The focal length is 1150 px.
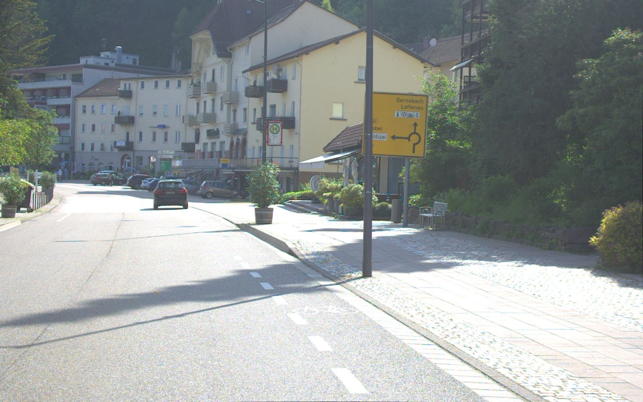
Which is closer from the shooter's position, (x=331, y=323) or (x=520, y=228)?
(x=331, y=323)

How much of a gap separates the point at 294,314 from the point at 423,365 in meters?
4.05

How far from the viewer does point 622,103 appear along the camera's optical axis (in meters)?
24.6

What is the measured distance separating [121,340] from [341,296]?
4.87 meters

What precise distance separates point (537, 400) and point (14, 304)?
26.5 ft

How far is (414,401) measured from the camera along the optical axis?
8.05 metres

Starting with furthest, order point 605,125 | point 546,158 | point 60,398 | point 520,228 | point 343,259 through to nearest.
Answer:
point 546,158 > point 520,228 > point 605,125 > point 343,259 > point 60,398

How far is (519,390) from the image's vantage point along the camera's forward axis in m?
8.62

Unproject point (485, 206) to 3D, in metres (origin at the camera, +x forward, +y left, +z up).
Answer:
(32.85, -4.76, -0.28)

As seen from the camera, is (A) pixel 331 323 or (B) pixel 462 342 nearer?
(B) pixel 462 342

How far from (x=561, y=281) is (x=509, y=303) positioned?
2.94m

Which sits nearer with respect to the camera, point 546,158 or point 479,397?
point 479,397

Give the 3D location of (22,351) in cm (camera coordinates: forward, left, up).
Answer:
(1031, 267, -138)

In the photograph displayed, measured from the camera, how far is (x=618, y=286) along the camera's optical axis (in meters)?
16.9

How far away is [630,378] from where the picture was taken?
9.28m

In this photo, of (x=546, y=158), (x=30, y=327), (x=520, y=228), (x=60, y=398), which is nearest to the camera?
(x=60, y=398)

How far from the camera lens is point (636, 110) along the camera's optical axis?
23.7 meters

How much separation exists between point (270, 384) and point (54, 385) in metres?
1.62

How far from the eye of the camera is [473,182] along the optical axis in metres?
37.4

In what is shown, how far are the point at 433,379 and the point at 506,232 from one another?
2036 cm

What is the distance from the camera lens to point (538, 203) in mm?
29087

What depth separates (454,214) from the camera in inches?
1313

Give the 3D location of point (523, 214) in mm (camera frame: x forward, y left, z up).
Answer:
(28679, -5093, -443)
